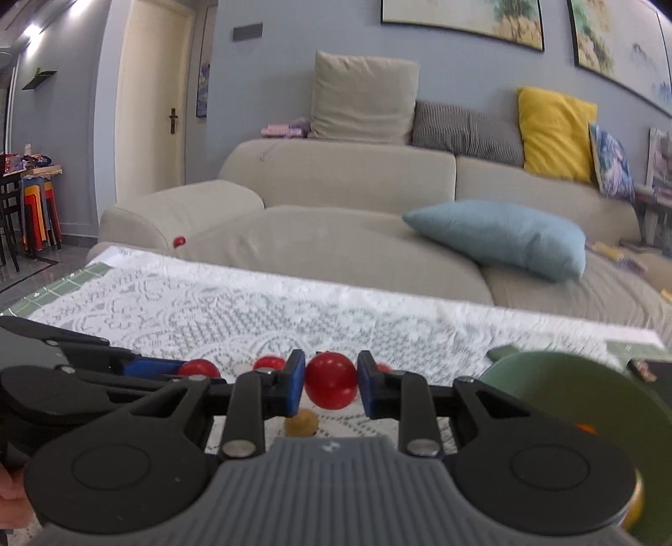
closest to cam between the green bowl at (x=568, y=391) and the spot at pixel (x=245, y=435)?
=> Comparing the green bowl at (x=568, y=391) and the spot at pixel (x=245, y=435), the smaller distance from the camera belongs to the spot at pixel (x=245, y=435).
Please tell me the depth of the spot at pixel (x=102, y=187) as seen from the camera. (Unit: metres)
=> From the lens, the spot at pixel (x=102, y=187) is about 1.747 m away.
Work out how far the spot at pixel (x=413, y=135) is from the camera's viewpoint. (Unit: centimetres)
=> The depth of the spot at pixel (x=413, y=135) is 117.0 cm.
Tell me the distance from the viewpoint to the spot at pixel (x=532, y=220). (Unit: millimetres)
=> Seen from the camera, the spot at pixel (x=532, y=220) lies at a depth of 600 mm.
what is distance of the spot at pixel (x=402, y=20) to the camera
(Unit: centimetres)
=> The z-distance from the camera to the spot at pixel (x=402, y=20) is 102.0 cm.
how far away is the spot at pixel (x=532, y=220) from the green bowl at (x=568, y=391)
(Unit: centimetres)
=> The estimated distance from the spot at pixel (x=532, y=220) to the green bowl at (x=568, y=391) is 52.9 cm.
